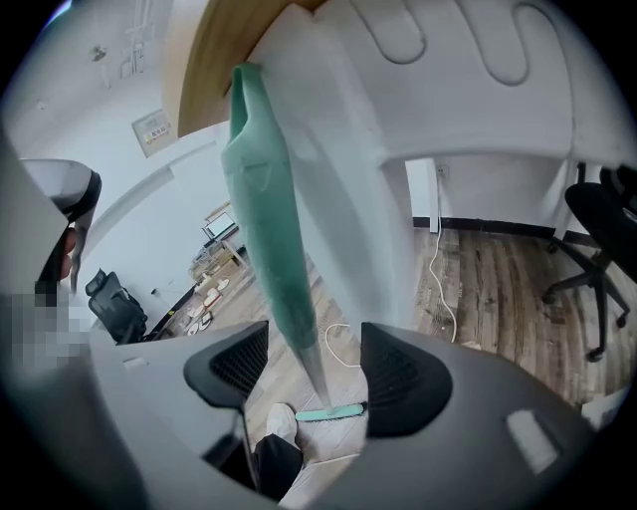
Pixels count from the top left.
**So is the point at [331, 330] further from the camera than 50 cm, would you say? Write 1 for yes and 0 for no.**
1

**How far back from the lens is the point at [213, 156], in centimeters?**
153.0 cm

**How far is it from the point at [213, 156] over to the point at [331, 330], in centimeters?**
224.6 cm

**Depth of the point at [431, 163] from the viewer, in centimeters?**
63.2 cm

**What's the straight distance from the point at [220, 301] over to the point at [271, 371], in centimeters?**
92.3 cm

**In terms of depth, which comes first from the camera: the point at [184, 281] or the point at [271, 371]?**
the point at [271, 371]

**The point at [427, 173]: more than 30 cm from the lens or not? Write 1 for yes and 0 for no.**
1

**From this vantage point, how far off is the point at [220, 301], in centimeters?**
124.2 cm

